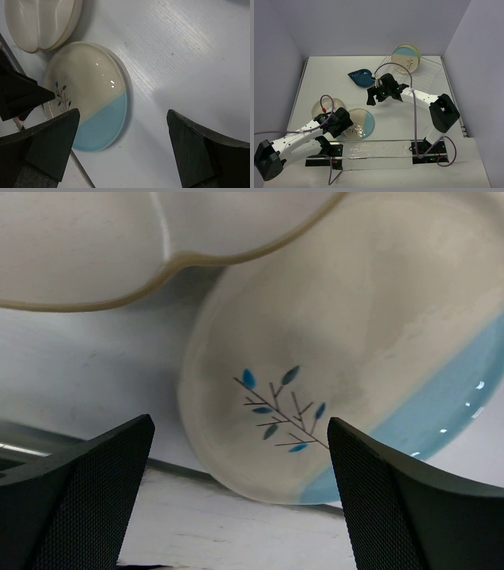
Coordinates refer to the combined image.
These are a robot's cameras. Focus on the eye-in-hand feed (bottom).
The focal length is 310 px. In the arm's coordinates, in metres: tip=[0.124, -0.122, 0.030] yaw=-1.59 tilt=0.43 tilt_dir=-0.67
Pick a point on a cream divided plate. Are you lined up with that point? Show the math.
Cream divided plate: pixel (141, 238)
Going straight down, the gripper lands at: (230, 397)
Offset right in the image ≈ -0.032 m
Offset up in the image ≈ 0.081 m
Image right, in the arm's axes = (cos(yaw), sin(yaw)) = (cos(-1.59), sin(-1.59)) = (-0.019, -1.000)
Image up, in the arm's axes = (-sin(yaw), cos(yaw)) = (1.000, -0.019)
Move = offset right × image right + offset up × image up = -0.032 × (-0.019, -1.000) + 0.081 × (1.000, -0.019) = (0.082, 0.030) m
New position = tip + move = (0.124, -0.122) + (0.082, 0.030) = (0.206, -0.092) m
Distance to move = √(0.082² + 0.030²) = 0.087 m
Lined up (within 0.02 m)? 0.087 ≥ 0.02, so no
